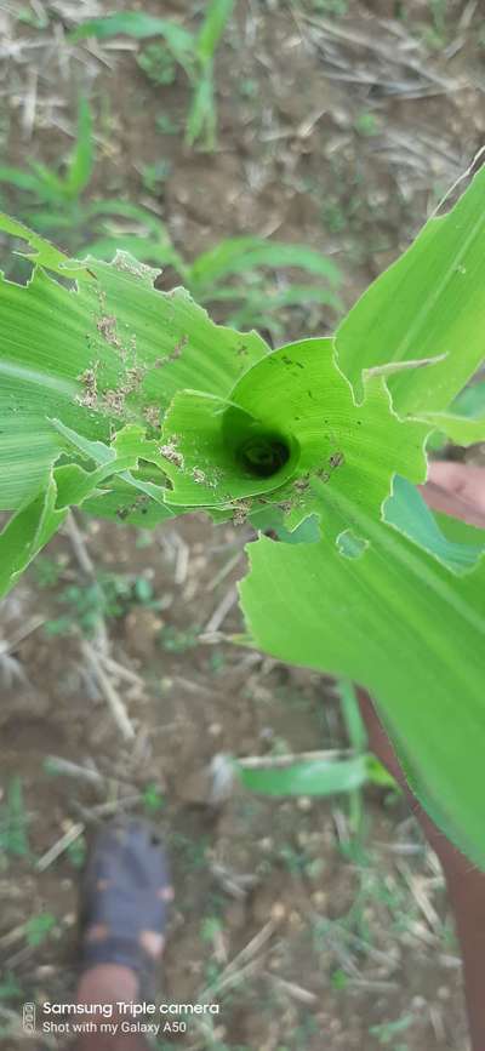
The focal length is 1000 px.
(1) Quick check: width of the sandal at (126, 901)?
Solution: I'd estimate 9.7 cm.
